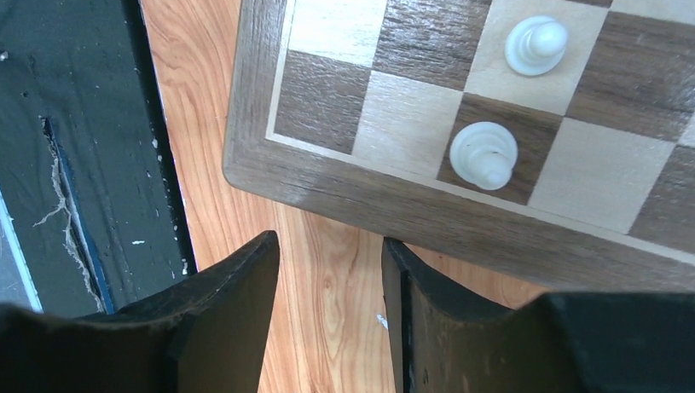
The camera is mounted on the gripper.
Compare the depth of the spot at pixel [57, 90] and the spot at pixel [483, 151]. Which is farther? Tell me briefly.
The spot at pixel [57, 90].
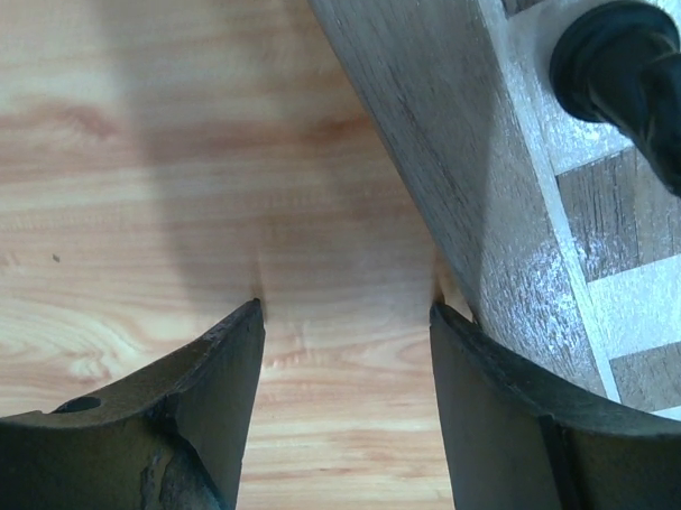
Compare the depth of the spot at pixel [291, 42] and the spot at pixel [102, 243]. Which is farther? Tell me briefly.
The spot at pixel [102, 243].
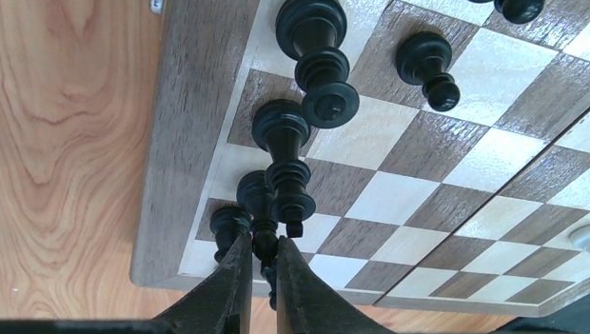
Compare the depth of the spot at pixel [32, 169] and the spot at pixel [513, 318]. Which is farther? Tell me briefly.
The spot at pixel [513, 318].
